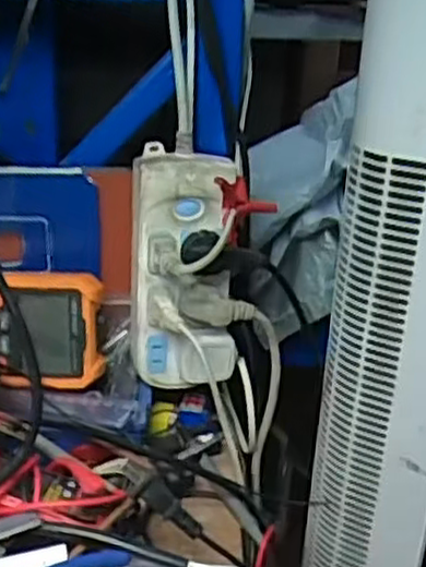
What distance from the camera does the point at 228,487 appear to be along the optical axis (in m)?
0.583

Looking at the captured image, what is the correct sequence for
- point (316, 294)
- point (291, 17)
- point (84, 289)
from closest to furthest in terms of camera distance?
point (84, 289) → point (316, 294) → point (291, 17)

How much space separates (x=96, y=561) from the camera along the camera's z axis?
0.453m

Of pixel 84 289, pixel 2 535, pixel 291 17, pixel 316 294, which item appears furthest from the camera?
pixel 291 17

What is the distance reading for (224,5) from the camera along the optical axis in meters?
0.573

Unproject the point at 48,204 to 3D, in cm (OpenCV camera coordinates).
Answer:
(-12.5, -6.0, 61.5)

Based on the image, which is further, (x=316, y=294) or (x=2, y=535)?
(x=316, y=294)

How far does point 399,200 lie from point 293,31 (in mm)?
406

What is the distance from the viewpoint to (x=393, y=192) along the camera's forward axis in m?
0.757

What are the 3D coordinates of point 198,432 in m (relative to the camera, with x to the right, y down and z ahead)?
(-0.012, 0.123, 0.655)

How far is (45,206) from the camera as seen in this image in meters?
0.616

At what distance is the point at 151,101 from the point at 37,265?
0.154 m

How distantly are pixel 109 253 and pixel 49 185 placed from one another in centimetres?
7.0

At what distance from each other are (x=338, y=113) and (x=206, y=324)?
0.840 feet

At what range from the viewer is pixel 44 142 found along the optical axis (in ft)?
2.316

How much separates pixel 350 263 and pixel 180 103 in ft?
0.847

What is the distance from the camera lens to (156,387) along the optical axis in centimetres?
64.4

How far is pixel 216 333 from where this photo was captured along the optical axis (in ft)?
2.019

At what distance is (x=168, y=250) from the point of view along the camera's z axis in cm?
58.5

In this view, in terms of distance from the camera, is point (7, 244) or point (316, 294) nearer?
point (7, 244)

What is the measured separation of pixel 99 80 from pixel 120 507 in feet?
1.272

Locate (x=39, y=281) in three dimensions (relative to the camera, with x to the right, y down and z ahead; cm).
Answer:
(-12.8, -0.1, 59.4)
